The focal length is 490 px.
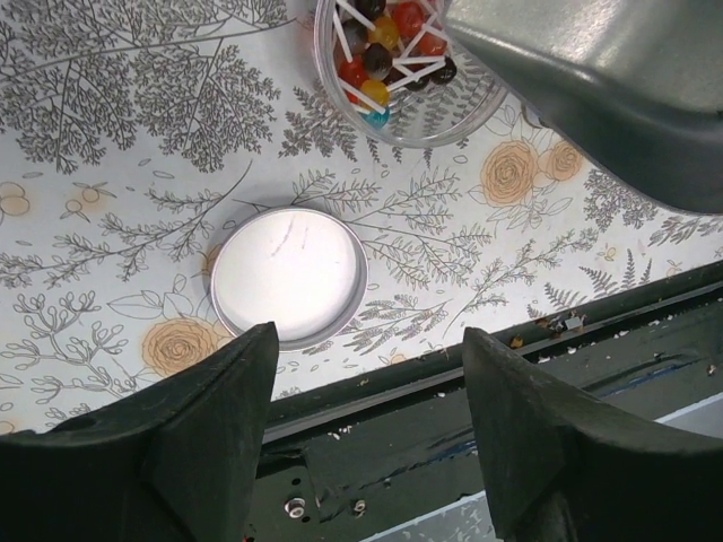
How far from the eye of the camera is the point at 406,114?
0.837 feet

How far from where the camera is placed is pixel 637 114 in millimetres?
187

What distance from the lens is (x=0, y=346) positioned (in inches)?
9.43

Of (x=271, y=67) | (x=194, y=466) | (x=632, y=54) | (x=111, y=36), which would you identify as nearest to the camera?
(x=194, y=466)

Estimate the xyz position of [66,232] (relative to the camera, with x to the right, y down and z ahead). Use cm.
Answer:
(-13.7, -1.8, 22.8)

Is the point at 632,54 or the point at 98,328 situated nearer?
the point at 632,54

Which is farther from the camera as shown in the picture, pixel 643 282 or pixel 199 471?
pixel 643 282

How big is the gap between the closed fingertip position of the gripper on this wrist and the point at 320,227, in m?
0.13

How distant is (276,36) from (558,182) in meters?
0.19

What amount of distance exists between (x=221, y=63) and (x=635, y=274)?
324 millimetres

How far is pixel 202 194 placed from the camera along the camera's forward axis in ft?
0.79

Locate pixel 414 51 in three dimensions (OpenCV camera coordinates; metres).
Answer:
(0.025, -0.103, 0.228)

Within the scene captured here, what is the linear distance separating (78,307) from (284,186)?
4.67 inches

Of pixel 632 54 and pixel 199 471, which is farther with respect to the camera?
pixel 632 54

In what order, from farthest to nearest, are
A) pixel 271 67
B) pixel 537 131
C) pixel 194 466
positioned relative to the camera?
pixel 537 131 > pixel 271 67 > pixel 194 466

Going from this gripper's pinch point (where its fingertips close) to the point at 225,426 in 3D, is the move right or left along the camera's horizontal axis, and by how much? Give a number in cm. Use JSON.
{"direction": "left", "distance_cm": 3.0}

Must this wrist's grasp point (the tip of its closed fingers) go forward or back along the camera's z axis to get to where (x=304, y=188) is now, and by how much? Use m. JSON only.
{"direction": "forward", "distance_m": 0.106}

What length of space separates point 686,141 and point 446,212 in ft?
0.43

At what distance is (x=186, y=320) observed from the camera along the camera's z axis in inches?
10.42

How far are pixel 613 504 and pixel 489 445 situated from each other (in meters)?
0.06

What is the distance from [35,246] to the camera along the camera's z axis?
22.6 centimetres

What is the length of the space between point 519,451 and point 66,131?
220mm

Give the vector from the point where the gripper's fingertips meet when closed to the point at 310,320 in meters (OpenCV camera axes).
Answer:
(-0.032, 0.009, 0.138)

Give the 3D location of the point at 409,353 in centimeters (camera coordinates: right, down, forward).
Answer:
(3.2, 5.6, 32.5)

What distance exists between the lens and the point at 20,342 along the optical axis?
9.52 inches

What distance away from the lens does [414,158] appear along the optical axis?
268mm

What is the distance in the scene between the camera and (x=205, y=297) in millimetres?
263
